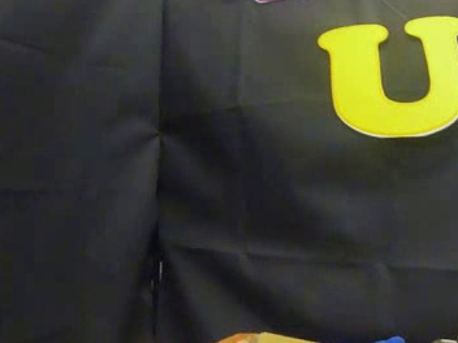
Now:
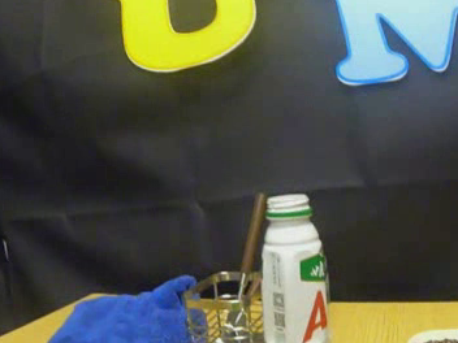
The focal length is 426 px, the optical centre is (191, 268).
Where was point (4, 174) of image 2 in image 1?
[179, 200]
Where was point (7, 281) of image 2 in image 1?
[155, 302]
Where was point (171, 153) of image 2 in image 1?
[369, 213]
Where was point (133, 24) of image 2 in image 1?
[342, 79]
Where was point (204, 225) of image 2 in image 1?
[389, 287]
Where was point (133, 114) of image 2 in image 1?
[327, 168]
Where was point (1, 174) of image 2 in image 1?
[175, 199]
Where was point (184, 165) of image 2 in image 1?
[380, 226]
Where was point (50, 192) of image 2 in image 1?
[230, 227]
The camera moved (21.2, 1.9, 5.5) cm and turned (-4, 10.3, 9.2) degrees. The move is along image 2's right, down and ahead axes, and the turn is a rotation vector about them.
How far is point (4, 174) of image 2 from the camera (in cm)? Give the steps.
In image 1: (179, 200)
Lens distortion: too large to triangulate
Estimated depth ≈ 97.4 cm
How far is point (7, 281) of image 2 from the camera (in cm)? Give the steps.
In image 1: (155, 302)
Lens distortion: too large to triangulate
Estimated depth ≈ 109.1 cm
